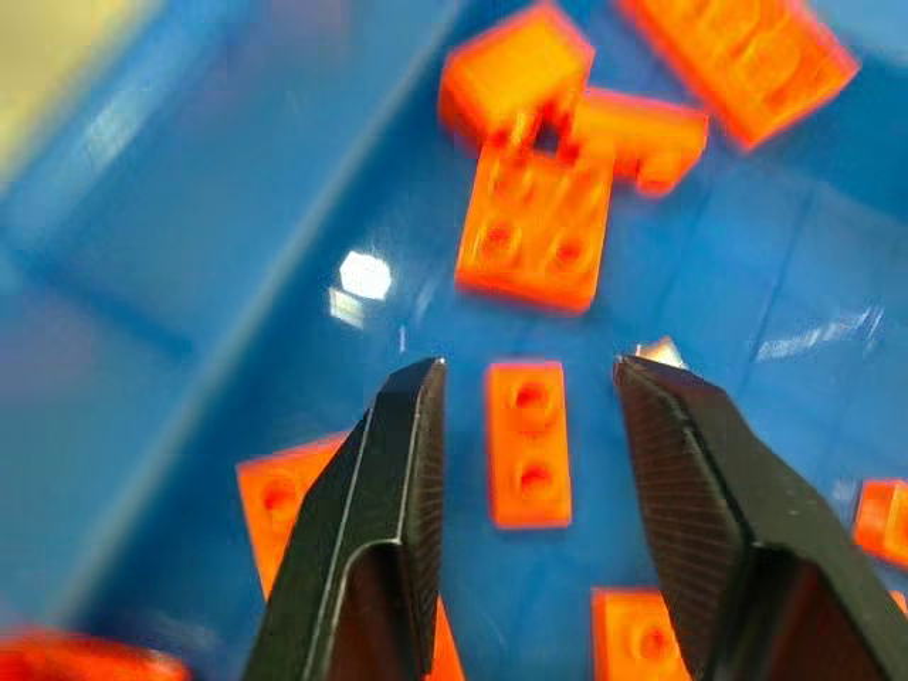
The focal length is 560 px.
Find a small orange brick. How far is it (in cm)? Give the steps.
Location: (528, 444)
Endpoints: (524, 362), (532, 526)
Size in the image = √((532 - 524)² + (526 - 362)²) = 164 px
Physical size ≈ 3.4 cm
Distance from the camera = focal length × physical size / size in the image = 560 × 3.4 / 164 = 11.6 cm
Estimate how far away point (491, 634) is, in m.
0.112
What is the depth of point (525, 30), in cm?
13.6
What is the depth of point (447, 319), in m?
0.131
